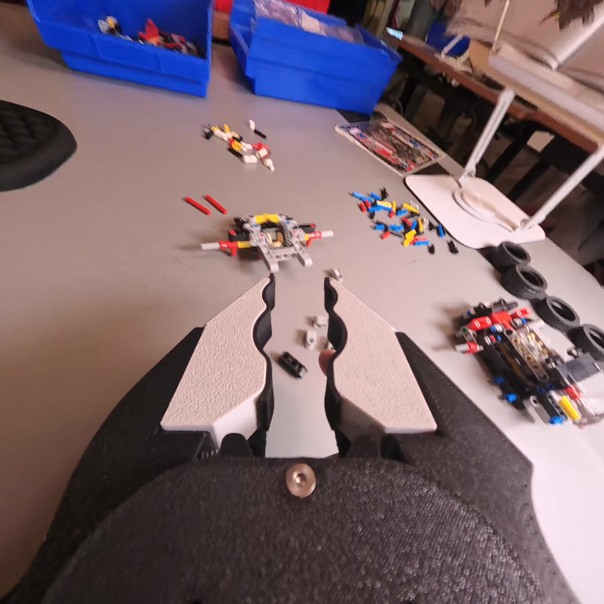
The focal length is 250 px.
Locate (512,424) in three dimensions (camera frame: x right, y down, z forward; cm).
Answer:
(17.8, 10.4, 21.4)

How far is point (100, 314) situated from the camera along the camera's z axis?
182 mm

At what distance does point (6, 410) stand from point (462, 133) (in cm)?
303.2

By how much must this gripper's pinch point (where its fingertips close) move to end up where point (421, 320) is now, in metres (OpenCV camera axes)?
(0.120, 0.033, 0.103)

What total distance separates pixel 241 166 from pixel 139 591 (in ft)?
1.222

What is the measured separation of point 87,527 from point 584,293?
54.5 centimetres

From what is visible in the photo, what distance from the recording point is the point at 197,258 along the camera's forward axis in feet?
0.761

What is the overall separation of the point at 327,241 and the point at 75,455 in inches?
10.35

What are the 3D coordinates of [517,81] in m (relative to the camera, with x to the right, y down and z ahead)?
(0.266, -0.272, 0.313)

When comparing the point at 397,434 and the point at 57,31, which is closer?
the point at 397,434

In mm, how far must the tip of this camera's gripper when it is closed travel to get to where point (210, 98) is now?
447

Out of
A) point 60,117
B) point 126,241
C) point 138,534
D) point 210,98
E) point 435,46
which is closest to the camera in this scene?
point 138,534

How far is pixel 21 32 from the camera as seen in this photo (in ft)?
1.279

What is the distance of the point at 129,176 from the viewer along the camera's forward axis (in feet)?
0.887

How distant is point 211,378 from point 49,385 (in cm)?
14.9

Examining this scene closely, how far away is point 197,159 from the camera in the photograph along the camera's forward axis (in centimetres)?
31.8

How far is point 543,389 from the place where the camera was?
0.203 meters

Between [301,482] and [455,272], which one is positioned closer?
[301,482]

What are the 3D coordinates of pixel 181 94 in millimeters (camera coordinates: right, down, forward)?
(-193, -332, 405)

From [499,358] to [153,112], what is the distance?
20.18 inches

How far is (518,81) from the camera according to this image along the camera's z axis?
31.2 centimetres

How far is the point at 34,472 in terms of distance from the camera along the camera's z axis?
5.12 inches

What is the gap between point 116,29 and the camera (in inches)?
18.77

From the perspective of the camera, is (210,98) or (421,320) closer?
(421,320)

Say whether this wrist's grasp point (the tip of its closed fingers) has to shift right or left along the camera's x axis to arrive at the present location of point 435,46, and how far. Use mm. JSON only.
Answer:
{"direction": "right", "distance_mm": 918}

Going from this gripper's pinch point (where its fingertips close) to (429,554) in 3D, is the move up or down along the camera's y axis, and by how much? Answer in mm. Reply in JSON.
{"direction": "down", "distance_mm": 55}

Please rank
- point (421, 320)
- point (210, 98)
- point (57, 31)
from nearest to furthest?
point (421, 320), point (57, 31), point (210, 98)
